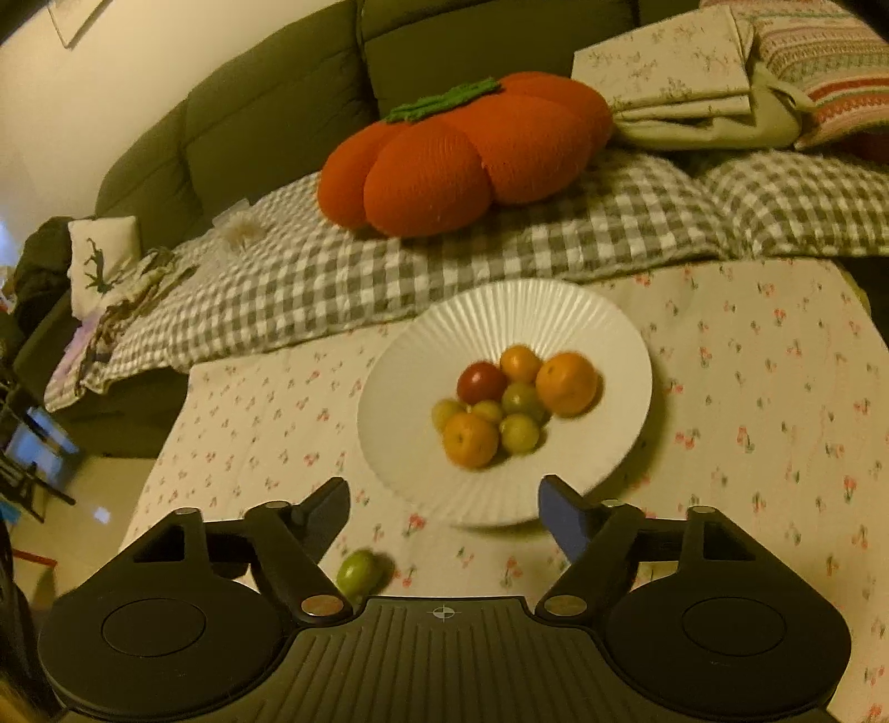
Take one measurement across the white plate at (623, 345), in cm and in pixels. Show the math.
True span: about 20.4 cm
Opposite edges: (366, 463), (644, 341)
Span in pixels = sqrt((644 - 366)^2 + (463 - 341)^2) = 304 px
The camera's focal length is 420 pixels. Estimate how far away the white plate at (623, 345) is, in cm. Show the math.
Distance from the camera = focal length * true span / span in pixels = 420 * 20.4 / 304 = 28.2 cm
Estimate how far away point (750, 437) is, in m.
0.219
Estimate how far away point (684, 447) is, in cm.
23.6
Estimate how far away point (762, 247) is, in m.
0.290
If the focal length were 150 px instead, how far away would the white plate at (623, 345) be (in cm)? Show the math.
Distance from the camera = focal length * true span / span in pixels = 150 * 20.4 / 304 = 10.1 cm
